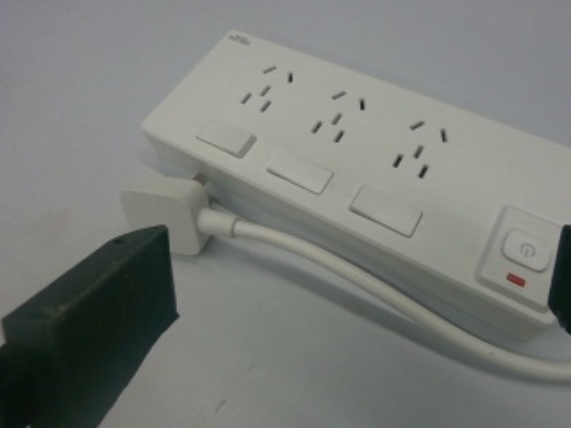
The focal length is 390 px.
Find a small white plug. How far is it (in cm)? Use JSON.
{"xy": [168, 200], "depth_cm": 16.9}
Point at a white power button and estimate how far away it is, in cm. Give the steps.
Position in the image: (525, 250)
Endpoints: (521, 263), (534, 237)
Size in the image = √((534 - 521)² + (263 - 237)²) = 29 px
Actual size ≈ 1.2 cm
Depth = focal length × actual size / size in the image = 390 × 1.2 / 29 = 16.1 cm
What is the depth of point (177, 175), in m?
0.217
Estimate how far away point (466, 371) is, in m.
0.162
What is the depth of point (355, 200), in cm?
17.3
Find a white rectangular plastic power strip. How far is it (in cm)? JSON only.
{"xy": [430, 191], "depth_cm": 17.4}
